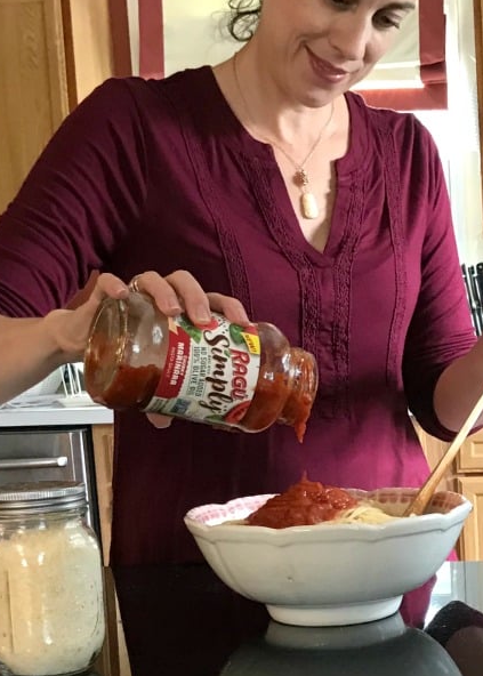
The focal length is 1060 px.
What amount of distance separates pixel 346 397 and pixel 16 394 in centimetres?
38

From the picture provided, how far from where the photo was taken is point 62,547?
2.51 feet

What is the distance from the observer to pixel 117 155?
1190 mm

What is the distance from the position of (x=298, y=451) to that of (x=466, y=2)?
2447 mm

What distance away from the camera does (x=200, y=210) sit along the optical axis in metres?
1.20

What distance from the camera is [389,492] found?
3.16 ft

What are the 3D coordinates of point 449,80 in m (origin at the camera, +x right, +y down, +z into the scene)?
(0.64, -0.80, 3.28)

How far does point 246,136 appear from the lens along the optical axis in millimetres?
1240

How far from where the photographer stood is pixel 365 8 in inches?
44.2

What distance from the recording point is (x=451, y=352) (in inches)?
52.0

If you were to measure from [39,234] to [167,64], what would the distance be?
2397mm

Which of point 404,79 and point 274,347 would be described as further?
point 404,79

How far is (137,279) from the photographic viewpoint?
0.85 metres

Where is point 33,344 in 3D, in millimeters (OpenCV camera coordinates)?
(-187, 6, 961)

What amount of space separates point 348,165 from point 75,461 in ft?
5.19

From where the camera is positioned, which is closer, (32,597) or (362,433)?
(32,597)

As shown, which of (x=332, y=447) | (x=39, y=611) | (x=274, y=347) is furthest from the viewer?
(x=332, y=447)

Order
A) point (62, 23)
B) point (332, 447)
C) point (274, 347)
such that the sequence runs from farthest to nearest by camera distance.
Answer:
point (62, 23) → point (332, 447) → point (274, 347)

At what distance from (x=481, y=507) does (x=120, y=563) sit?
1.58 metres

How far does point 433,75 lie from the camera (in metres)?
3.24

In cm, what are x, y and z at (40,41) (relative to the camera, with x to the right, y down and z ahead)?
(-59, -86, 313)

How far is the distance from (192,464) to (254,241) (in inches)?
10.3

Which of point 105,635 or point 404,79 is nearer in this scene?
point 105,635
